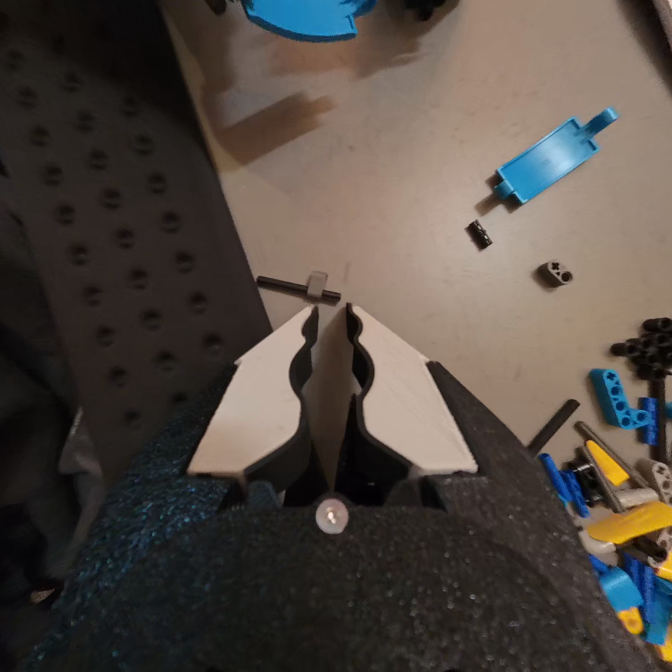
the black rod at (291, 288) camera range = 6.0 inches
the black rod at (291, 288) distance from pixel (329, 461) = 3.8 inches
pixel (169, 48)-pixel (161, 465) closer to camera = Pixel (161, 465)
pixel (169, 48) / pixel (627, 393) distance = 12.4 inches
